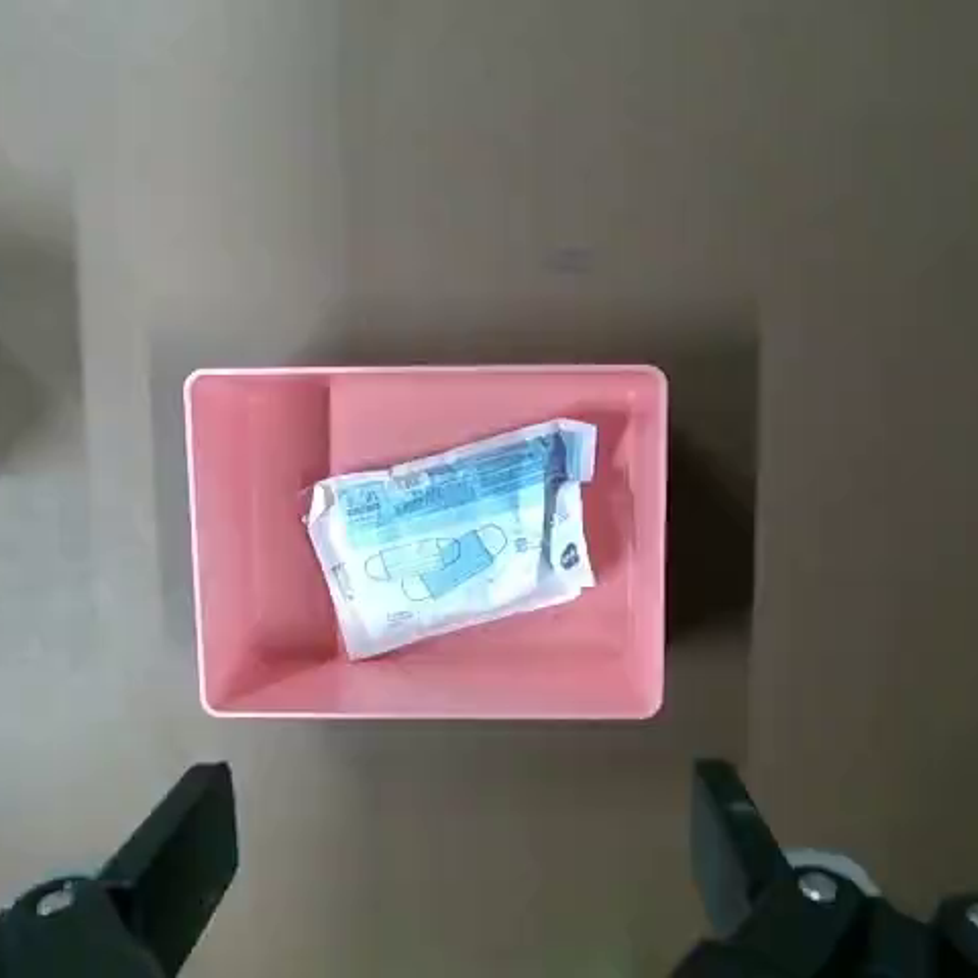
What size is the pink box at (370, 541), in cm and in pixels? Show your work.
Actual span ~ 32.3 cm
Edges: (194, 541), (663, 541)
Apparent span = 663 - 194 = 469 px
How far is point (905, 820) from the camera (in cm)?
64.8
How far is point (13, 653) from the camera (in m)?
0.65
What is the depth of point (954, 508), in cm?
62.0
